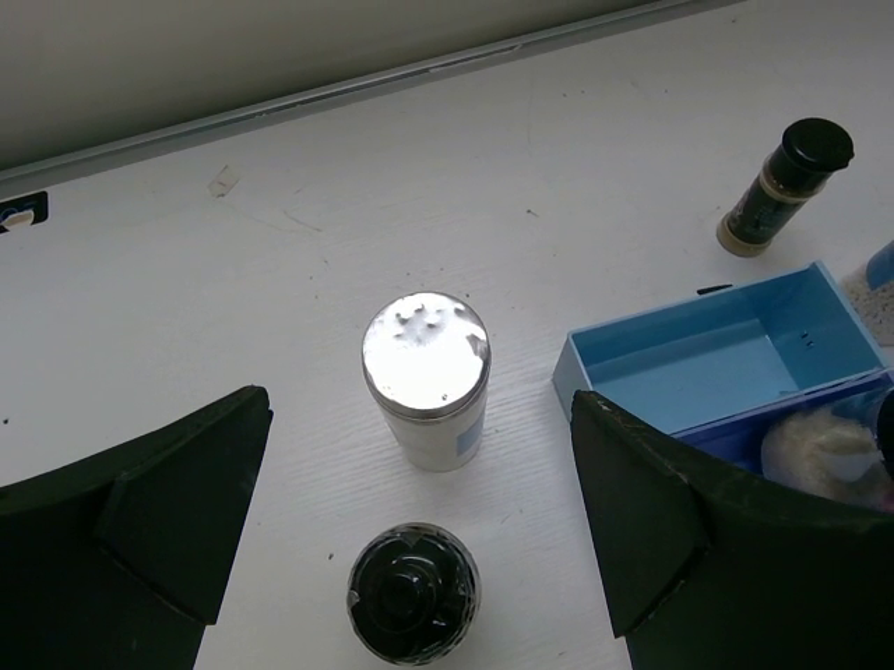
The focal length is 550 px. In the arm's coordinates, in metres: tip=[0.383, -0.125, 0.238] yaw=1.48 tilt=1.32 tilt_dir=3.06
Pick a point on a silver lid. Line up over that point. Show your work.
Silver lid: pixel (426, 348)
Where the gripper would land: (435, 515)
Offset right in the picture: about -0.002 m
Offset up in the picture: about 0.051 m
Picture right, in the arm's axes = (cos(yaw), sin(yaw)) = (cos(1.48), sin(1.48)) = (0.091, 0.996)
Picture up, in the arm's axes = (-sin(yaw), cos(yaw)) = (-0.996, 0.091)
Move = offset right * picture right + offset up * picture up = -0.002 * (0.091, 0.996) + 0.051 * (-0.996, 0.091) = (-0.051, 0.003) m
Goal = tip + move = (0.383, -0.125) + (-0.051, 0.003) = (0.332, -0.122) m
Distance to move = sqrt((-0.051)^2 + 0.003^2) = 0.051 m
Lined up before moving (within 0.02 m)? 0.051 >= 0.02, so no
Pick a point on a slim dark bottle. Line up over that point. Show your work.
Slim dark bottle: pixel (815, 150)
Where the gripper would land: (435, 515)
Offset right in the picture: about 0.234 m
Offset up in the picture: about 0.200 m
Picture right, in the arm's axes = (cos(yaw), sin(yaw)) = (cos(1.48), sin(1.48)) = (0.091, 0.996)
Picture up, in the arm's axes = (-sin(yaw), cos(yaw)) = (-0.996, 0.091)
Move = offset right * picture right + offset up * picture up = 0.234 * (0.091, 0.996) + 0.200 * (-0.996, 0.091) = (-0.178, 0.251) m
Goal = tip + move = (0.383, -0.125) + (-0.178, 0.251) = (0.205, 0.126) m
Distance to move = sqrt((-0.178)^2 + 0.251^2) = 0.308 m
Lined up before moving (within 0.02 m)? 0.308 >= 0.02, so no
